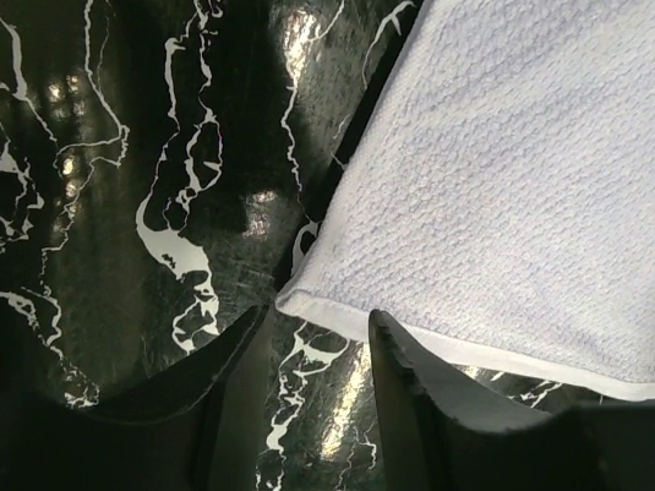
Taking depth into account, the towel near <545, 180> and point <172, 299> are 14.7 centimetres apart.
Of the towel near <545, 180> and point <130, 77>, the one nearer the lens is point <130, 77>.
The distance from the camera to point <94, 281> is 16.5 centimetres.
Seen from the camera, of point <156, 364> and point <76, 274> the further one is point <156, 364>.
